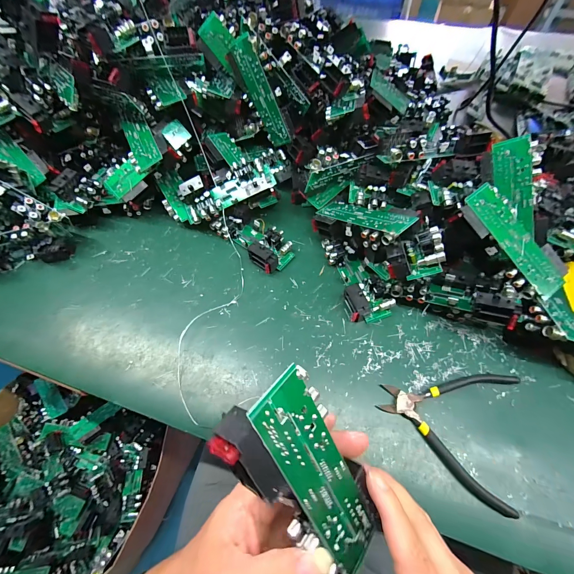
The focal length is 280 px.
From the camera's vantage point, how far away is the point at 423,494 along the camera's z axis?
271 mm

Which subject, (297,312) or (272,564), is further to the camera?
(297,312)

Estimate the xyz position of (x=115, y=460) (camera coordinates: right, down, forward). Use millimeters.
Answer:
(-395, 399, 640)

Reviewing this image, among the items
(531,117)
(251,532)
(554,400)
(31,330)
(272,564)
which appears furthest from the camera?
(531,117)

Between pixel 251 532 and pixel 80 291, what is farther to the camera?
pixel 80 291

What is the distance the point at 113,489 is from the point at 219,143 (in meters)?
0.751

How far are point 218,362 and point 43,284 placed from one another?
0.300 m

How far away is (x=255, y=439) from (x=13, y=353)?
1.301ft

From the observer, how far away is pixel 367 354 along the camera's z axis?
1.126 feet

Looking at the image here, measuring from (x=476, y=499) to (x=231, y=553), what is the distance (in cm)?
24.2

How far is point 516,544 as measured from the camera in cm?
24.9

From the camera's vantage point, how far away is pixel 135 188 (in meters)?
0.416

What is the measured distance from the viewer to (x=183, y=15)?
467mm

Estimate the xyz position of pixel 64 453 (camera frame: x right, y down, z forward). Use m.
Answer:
(-0.504, 0.376, 0.631)

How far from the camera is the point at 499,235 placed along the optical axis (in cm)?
32.0

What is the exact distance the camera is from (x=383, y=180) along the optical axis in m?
0.402

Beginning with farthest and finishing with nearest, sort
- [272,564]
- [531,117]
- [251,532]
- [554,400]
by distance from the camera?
[531,117]
[554,400]
[251,532]
[272,564]

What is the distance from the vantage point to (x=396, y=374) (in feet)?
1.084

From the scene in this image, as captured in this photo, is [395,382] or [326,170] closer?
[395,382]

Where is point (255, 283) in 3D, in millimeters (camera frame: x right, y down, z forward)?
(-44, -4, 396)

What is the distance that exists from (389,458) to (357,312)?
15.8 cm

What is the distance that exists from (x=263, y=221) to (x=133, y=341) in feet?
0.830

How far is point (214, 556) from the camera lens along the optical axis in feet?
0.547
